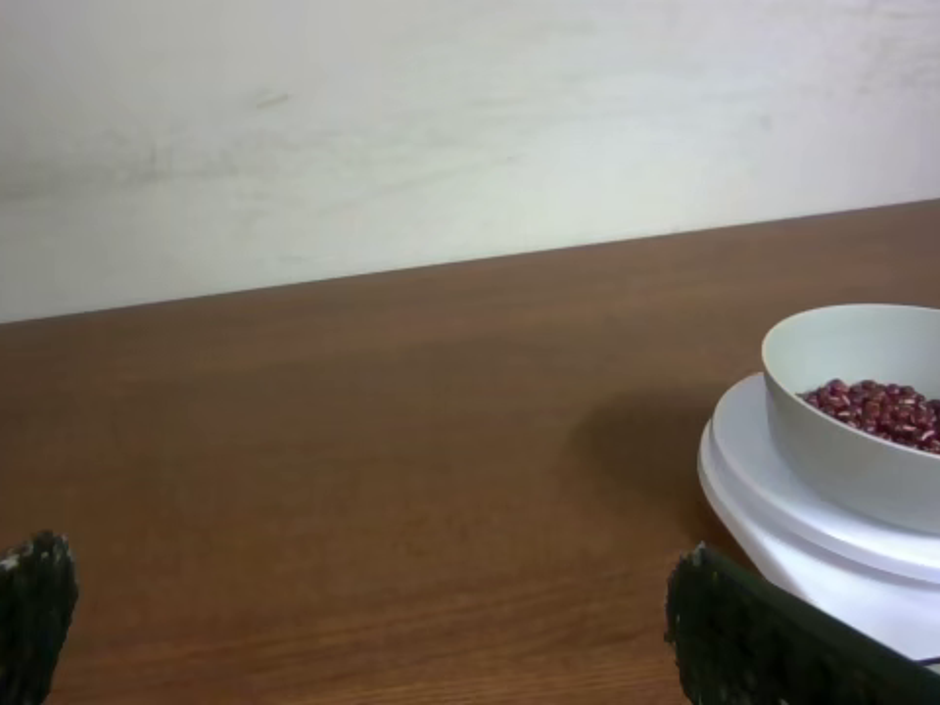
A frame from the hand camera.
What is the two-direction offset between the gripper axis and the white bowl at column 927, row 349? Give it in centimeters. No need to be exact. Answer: To line the gripper up with the white bowl at column 927, row 349 in its own frame, it should move 26 centimeters to the right and 6 centimeters down.
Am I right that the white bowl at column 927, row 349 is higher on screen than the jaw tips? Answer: Yes.
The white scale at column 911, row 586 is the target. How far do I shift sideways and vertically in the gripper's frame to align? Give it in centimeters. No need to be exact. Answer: Move the gripper 20 centimeters to the right and 12 centimeters down.
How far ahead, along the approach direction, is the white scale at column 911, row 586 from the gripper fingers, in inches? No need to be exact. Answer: Estimated 4 inches.
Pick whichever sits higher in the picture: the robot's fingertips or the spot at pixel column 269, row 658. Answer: The robot's fingertips are higher in the picture.
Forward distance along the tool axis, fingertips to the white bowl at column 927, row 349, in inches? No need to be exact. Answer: Around 8 inches to go.
